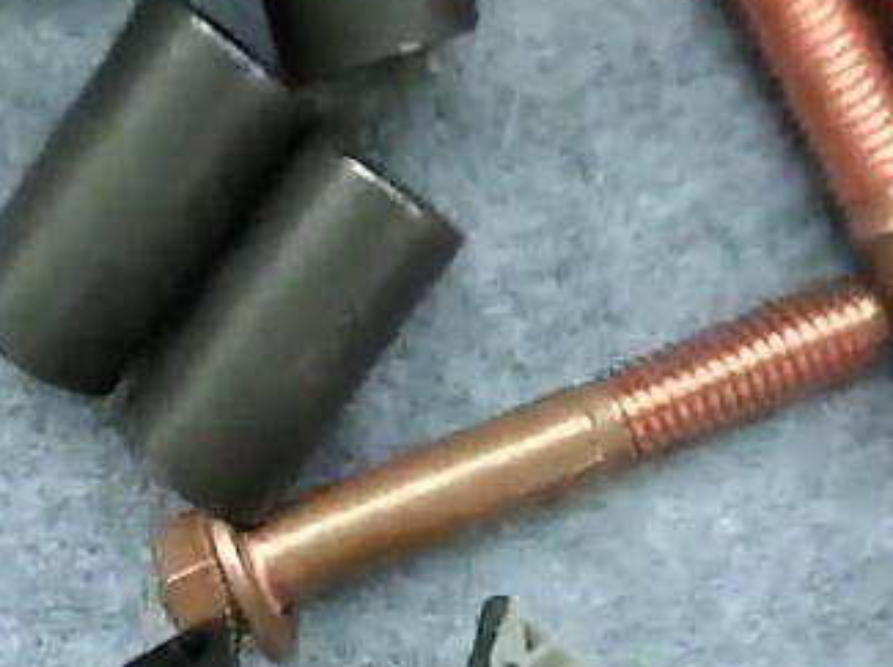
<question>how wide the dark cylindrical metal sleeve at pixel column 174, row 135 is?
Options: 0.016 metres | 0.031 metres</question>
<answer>0.016 metres</answer>
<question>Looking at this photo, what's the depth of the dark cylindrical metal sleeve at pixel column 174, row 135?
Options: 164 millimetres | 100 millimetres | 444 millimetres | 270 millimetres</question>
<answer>100 millimetres</answer>
